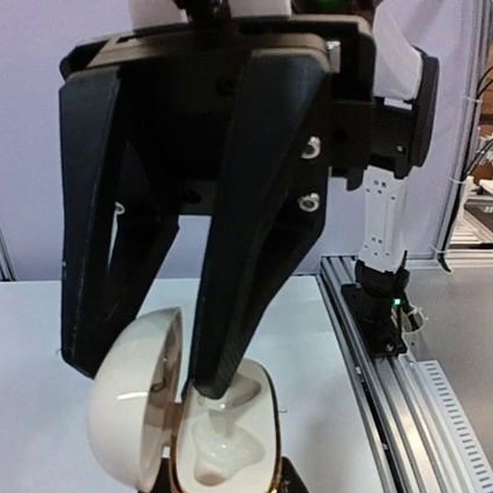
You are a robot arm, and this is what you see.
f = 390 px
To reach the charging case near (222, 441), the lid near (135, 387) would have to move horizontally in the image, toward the right.
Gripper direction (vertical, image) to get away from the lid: down.
